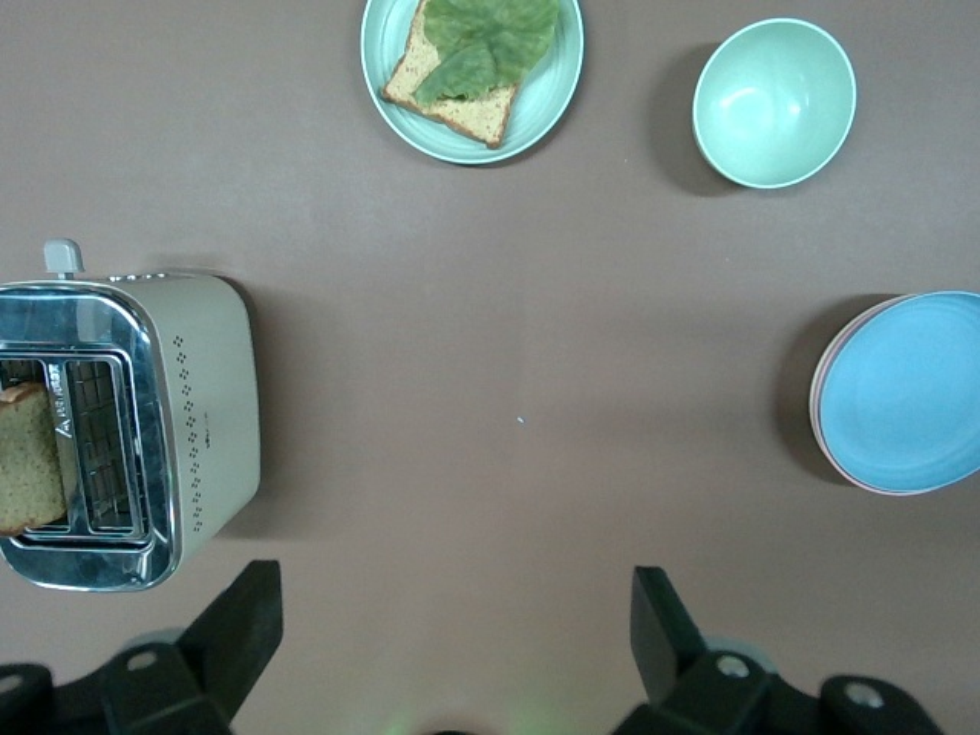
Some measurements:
Prompt: lateral offset of the toaster @ (144, 360) from the gripper fingers?
Response: Left: 9.8 inches.

Prompt: Teleop check — nudging the hand 22 inches forward, would it still be short of the toaster @ (144, 360)? True or false?
Response: False.

Prompt: To aim the TCP right at the toaster @ (144, 360), is that up or down in the image?
Response: Up.

